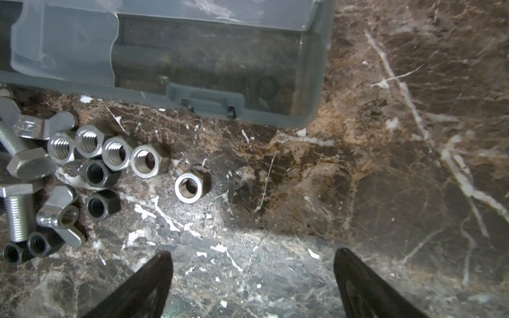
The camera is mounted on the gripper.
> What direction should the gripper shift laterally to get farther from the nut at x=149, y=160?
right
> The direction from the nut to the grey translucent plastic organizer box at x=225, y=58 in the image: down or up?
up
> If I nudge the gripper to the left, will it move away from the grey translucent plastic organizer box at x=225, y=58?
no
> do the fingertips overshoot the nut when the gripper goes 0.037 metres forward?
no
